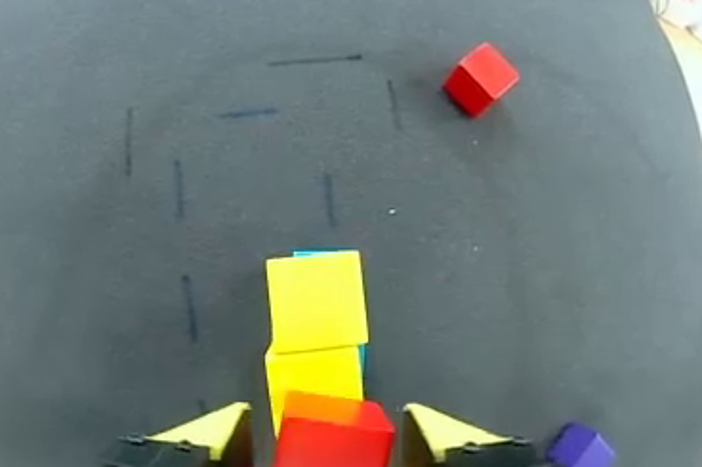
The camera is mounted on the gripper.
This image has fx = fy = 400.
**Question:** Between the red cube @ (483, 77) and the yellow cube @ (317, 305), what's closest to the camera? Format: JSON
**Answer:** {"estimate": "yellow cube"}

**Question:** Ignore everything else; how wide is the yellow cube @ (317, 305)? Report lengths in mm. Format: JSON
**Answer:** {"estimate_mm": 30}

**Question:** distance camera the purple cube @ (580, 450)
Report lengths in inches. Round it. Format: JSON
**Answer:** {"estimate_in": 8}

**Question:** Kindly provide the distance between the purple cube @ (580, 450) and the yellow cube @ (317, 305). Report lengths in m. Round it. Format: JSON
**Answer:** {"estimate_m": 0.20}

